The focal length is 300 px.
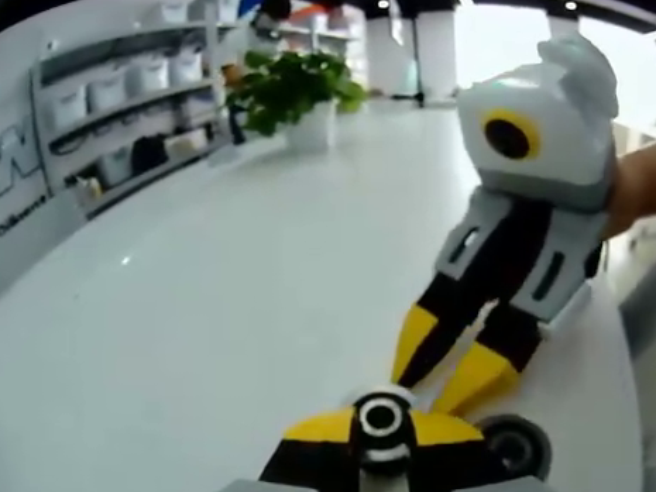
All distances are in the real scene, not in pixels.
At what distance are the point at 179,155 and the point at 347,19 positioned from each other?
3.045 metres

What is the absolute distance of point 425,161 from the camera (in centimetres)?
53.7

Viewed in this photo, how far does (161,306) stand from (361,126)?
1.075 meters

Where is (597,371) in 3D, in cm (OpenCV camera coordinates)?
(15.8, 7.3, 11.3)

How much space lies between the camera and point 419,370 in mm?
138

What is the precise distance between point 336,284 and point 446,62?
17.236 feet

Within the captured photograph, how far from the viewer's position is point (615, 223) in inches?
4.72

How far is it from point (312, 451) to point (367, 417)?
0.043m

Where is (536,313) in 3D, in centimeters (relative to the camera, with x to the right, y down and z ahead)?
(8.6, 2.7, 10.1)

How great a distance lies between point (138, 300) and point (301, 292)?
18.9 centimetres

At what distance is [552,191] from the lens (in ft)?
0.362

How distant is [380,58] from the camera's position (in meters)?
4.247

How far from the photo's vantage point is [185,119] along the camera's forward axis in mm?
2442

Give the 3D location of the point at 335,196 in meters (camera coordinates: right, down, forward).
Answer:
(0.009, -0.070, 0.426)

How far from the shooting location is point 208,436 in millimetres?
135

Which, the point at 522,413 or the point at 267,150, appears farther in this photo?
the point at 267,150

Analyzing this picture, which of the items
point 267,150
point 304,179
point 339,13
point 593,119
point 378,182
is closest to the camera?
point 593,119

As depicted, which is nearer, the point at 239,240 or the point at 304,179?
the point at 239,240

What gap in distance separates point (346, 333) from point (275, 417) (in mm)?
73

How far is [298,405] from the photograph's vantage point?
14.8 centimetres

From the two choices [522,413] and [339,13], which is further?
[339,13]

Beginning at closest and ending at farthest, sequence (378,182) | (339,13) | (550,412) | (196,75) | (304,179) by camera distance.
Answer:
(550,412) → (378,182) → (304,179) → (196,75) → (339,13)

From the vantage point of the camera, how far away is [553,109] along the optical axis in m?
0.086
